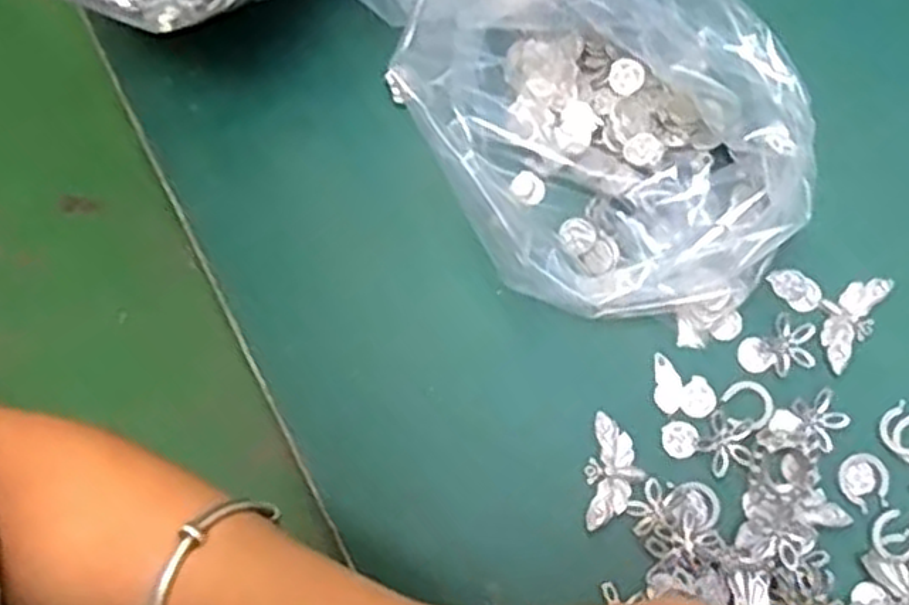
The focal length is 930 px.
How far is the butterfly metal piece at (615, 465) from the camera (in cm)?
38.1
